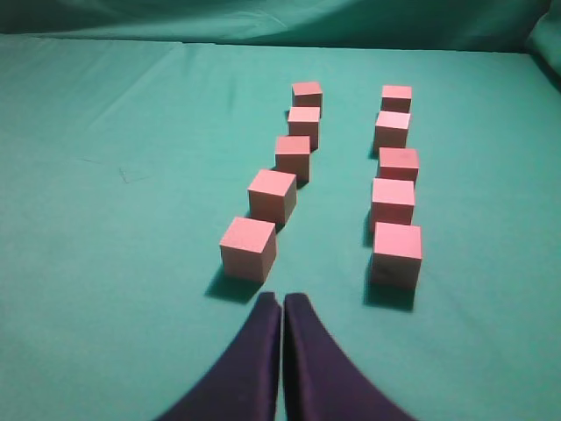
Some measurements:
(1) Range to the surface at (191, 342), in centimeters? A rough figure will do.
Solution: 25 centimeters.
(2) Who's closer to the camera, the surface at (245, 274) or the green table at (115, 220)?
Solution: The surface at (245, 274).
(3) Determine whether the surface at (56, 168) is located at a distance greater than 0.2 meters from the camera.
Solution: Yes.
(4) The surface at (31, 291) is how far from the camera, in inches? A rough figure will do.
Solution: 11 inches.
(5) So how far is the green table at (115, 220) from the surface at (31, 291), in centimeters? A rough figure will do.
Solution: 8 centimeters.
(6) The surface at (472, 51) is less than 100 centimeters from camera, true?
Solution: Yes.
